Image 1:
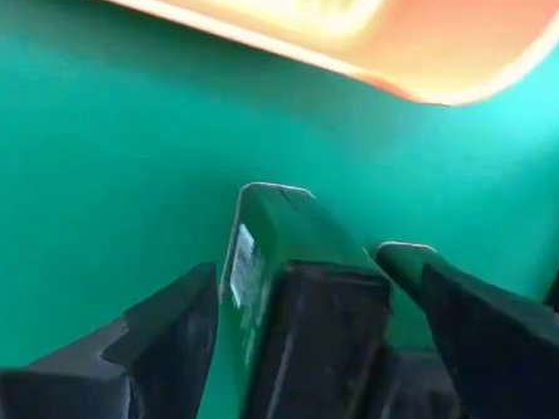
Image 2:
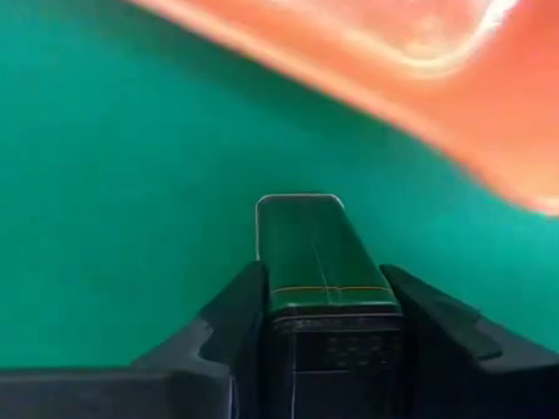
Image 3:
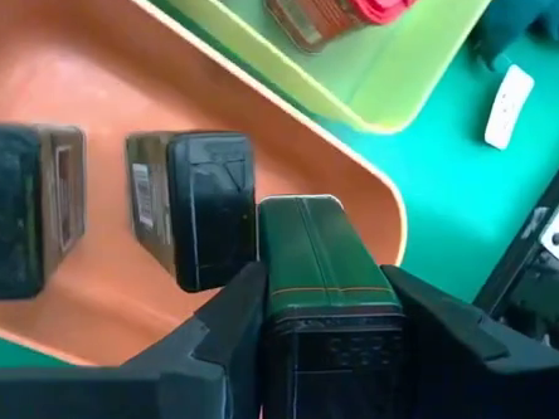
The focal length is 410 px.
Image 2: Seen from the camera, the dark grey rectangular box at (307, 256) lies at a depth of 97 mm.
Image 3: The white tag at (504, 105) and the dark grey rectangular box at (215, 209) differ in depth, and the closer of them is the dark grey rectangular box.
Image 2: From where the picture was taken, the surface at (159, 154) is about 143 mm away.
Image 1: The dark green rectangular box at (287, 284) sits 97 mm from the camera.
